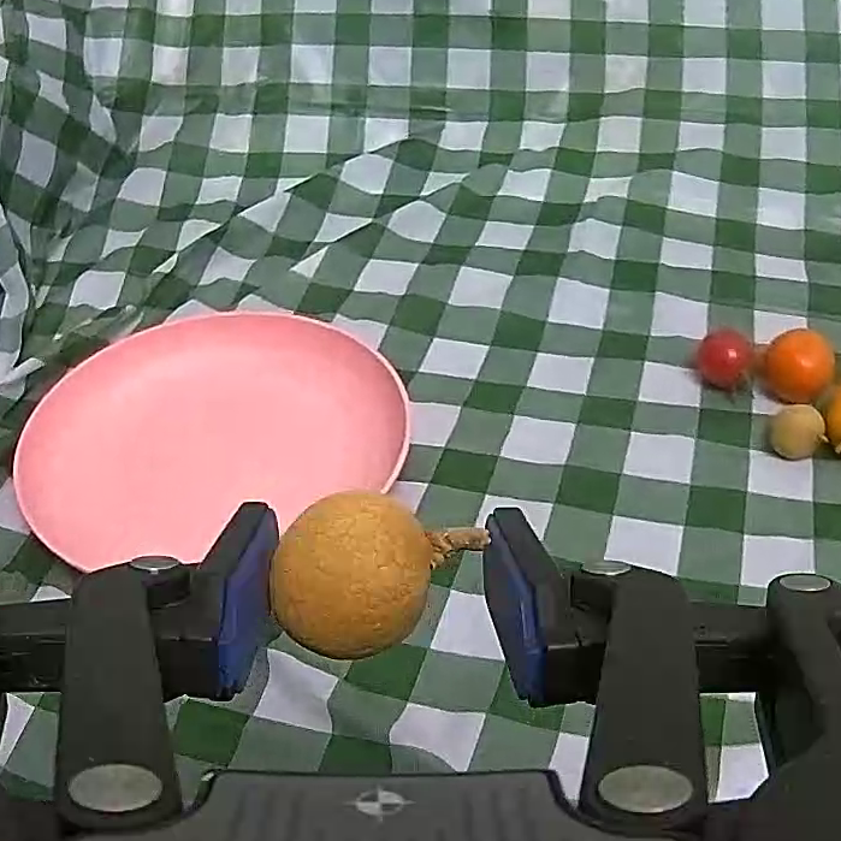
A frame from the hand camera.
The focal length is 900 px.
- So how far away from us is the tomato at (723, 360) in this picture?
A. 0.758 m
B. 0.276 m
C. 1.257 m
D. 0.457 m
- D. 0.457 m
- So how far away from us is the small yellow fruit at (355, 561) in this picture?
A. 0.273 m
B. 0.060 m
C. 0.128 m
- C. 0.128 m
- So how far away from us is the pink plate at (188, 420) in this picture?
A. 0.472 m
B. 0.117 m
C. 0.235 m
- A. 0.472 m
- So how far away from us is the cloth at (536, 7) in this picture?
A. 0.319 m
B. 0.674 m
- B. 0.674 m
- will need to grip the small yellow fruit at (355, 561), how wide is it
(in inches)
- 0.9 in
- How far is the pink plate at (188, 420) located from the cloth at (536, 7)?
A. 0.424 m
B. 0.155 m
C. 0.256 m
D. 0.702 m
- A. 0.424 m
